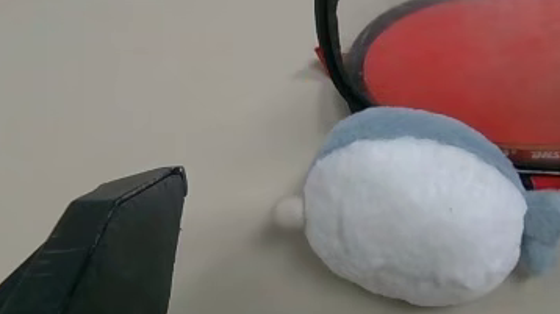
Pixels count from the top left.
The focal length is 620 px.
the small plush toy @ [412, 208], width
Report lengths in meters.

0.071 m.

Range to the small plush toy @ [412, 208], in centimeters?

18.8 cm.

